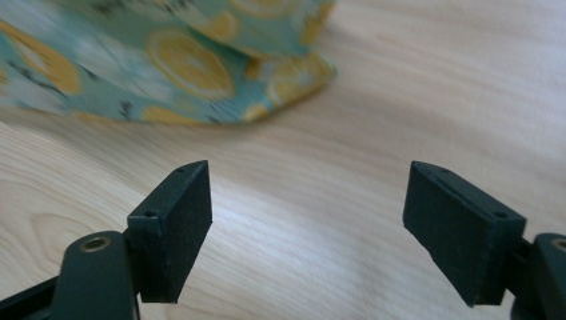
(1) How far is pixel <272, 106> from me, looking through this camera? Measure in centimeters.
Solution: 18.1 centimeters
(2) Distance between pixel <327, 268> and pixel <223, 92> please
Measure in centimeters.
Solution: 11.8 centimeters
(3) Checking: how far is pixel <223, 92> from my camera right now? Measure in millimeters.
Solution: 180 millimeters
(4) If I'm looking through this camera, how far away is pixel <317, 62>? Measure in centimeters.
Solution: 19.2 centimeters
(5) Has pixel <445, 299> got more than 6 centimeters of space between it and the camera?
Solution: yes
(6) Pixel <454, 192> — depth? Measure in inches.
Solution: 3.0 inches
